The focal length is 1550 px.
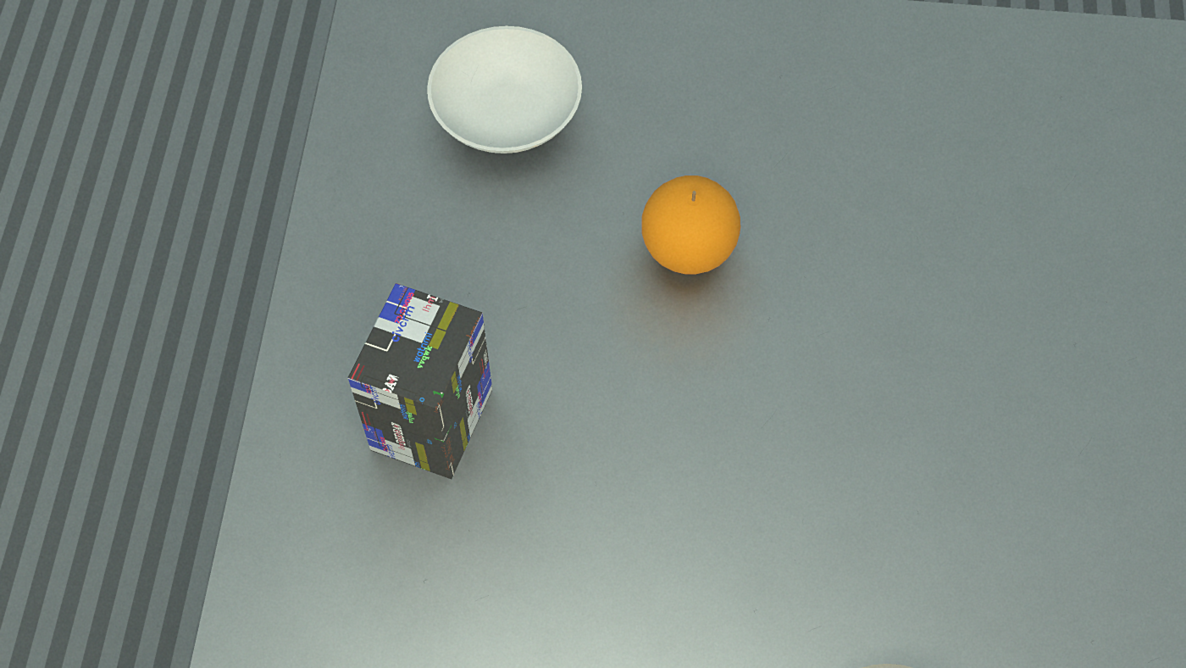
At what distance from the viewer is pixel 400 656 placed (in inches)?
41.25

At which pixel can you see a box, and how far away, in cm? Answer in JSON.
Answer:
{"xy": [422, 380], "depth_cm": 101.2}

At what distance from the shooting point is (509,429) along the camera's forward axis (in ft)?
3.70

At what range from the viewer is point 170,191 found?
1.99 m

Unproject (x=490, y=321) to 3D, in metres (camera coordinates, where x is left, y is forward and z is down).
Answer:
(0.077, 1.168, -0.009)

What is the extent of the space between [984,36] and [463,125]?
440 millimetres

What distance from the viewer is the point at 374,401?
103.3 centimetres

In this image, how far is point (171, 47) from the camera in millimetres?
2095

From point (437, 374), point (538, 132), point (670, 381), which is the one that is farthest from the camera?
point (538, 132)

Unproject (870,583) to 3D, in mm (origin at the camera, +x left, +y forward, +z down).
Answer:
(-191, 1072, 172)

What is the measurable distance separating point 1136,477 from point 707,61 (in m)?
0.47

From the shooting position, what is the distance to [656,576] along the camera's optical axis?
3.524 ft

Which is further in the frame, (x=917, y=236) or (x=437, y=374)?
(x=917, y=236)

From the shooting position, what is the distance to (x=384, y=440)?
1090 millimetres

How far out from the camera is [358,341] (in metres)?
1.16

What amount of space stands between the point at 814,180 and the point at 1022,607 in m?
0.37

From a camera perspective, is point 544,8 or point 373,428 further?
point 544,8

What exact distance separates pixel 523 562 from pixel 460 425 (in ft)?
0.34
